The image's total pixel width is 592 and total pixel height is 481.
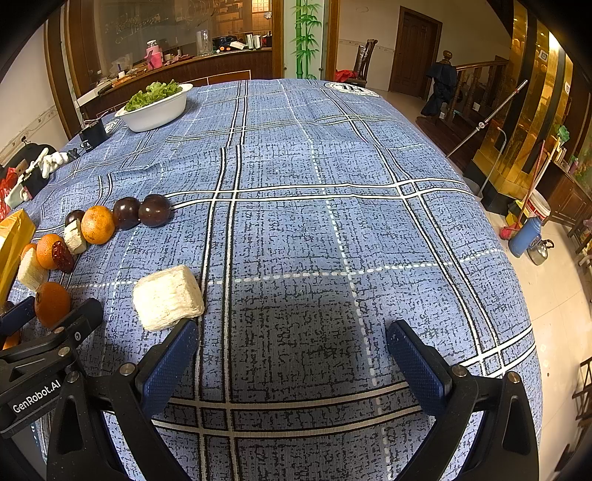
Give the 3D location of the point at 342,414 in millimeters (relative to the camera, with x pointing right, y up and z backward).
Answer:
(23, -74, -86)

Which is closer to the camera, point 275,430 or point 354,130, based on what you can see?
point 275,430

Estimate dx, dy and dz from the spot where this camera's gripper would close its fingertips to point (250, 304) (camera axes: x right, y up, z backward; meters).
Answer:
(-0.024, 0.010, 0.008)

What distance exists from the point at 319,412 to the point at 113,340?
12.5cm

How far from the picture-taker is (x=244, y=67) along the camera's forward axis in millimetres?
759

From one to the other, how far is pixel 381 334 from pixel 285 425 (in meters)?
0.07

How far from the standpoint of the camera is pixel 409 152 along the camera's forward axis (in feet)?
0.70

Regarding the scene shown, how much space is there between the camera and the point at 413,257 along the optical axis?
0.447 feet

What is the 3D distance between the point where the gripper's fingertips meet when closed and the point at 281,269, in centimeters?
2.9

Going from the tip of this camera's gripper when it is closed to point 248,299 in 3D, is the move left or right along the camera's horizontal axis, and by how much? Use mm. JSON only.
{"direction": "left", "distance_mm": 26}

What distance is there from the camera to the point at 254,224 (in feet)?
0.51

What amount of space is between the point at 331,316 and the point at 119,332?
0.420ft

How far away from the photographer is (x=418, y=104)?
283.2 cm

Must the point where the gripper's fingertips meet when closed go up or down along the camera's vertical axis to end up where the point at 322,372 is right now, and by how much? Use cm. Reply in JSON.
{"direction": "down", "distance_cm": 2.0}

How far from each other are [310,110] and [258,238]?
0.26m

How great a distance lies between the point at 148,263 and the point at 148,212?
39 millimetres

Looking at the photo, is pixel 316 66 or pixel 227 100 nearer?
pixel 227 100

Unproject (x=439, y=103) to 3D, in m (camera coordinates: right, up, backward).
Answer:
(1.828, 1.903, -1.910)

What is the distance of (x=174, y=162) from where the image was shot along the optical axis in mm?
198

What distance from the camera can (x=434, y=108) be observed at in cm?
199.9

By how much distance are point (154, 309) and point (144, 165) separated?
185 mm

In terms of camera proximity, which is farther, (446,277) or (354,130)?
(354,130)

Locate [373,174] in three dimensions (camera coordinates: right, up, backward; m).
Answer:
(0.075, 0.075, -0.191)

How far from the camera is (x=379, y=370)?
0.10 m

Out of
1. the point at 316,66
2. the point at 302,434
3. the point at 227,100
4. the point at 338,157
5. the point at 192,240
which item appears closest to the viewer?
the point at 302,434

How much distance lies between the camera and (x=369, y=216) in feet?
0.52

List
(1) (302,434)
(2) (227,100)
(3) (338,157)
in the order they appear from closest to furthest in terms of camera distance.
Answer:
(1) (302,434) → (3) (338,157) → (2) (227,100)
